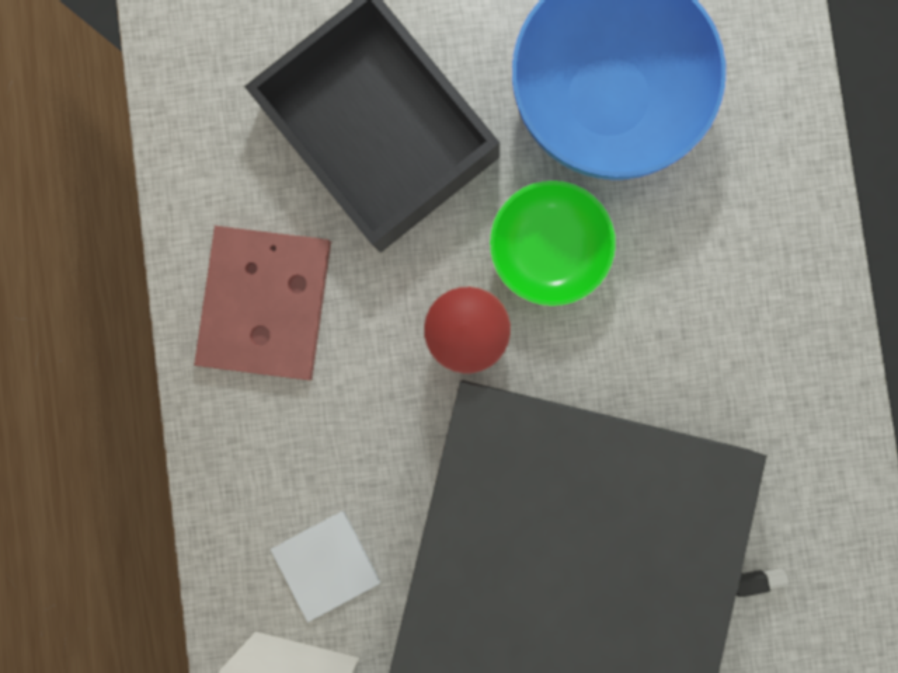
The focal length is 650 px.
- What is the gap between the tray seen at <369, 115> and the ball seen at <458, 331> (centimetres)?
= 6
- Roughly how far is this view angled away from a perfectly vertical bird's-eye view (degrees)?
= 5
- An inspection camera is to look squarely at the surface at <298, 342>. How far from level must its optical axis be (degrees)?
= 90
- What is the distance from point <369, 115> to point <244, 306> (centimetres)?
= 18
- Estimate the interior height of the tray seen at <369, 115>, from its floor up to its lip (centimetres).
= 3
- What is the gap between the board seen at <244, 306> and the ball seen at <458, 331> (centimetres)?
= 9
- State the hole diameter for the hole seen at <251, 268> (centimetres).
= 1
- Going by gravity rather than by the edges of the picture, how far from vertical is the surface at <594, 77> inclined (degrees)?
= 90
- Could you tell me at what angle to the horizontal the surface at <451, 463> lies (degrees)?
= 0
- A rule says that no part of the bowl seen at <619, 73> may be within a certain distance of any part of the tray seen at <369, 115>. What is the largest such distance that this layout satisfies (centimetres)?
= 2
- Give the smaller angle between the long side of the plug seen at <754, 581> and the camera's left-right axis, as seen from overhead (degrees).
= 11
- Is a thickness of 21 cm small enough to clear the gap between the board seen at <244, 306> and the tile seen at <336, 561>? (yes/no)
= No.
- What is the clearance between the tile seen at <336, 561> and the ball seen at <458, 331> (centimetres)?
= 14
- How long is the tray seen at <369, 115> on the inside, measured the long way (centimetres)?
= 14
